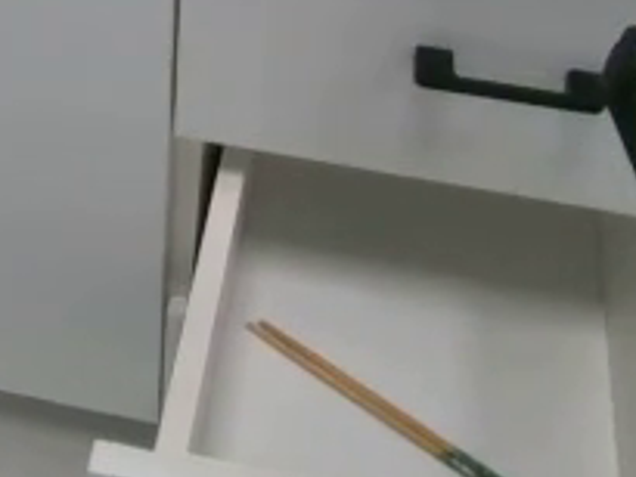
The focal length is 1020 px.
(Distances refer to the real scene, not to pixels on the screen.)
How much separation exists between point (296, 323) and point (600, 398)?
0.225 metres

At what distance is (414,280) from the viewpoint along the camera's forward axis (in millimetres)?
826

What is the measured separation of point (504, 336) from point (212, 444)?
0.786 ft

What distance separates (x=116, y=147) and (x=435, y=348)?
293 millimetres

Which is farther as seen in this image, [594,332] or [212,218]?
[594,332]

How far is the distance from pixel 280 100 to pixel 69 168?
0.169 metres

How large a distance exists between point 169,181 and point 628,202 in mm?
289

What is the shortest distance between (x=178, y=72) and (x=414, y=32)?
14.3cm

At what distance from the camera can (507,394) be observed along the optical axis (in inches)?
31.00

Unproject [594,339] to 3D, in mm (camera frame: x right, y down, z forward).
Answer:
(203, 73, 824)

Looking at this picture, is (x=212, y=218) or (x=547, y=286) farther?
(x=547, y=286)

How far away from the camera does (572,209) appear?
0.886m

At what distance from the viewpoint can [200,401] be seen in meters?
0.625

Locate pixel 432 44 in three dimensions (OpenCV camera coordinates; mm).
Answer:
(61, -107, 566)

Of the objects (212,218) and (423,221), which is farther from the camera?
(423,221)

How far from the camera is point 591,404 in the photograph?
0.794 metres

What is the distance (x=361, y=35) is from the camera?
56.4 centimetres

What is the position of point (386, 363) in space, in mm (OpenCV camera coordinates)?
(46, 91, 783)

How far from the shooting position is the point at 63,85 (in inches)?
24.36

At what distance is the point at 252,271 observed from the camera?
80.4cm

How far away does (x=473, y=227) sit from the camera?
2.824 ft
